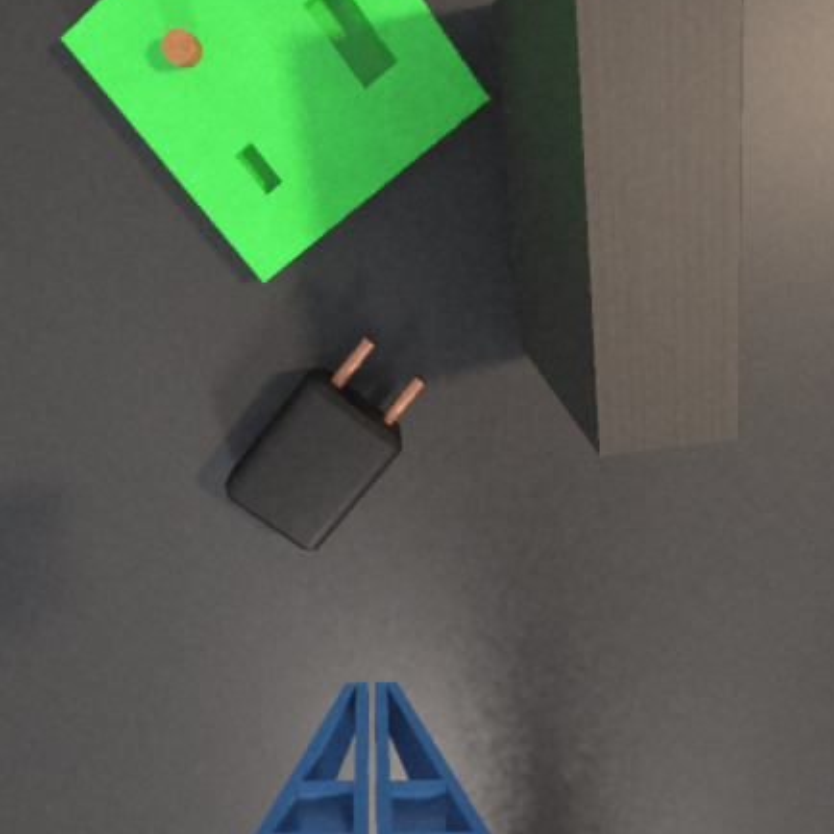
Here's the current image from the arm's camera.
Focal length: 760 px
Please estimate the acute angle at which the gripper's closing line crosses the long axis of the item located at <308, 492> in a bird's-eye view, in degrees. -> 52
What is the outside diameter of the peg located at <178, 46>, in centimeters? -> 0.8
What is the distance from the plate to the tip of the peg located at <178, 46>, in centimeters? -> 0.9
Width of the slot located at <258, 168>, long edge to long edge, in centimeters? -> 0.6
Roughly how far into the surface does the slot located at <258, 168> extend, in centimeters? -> 0.8
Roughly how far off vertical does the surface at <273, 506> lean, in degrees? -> 90
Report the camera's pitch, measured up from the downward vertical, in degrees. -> 20
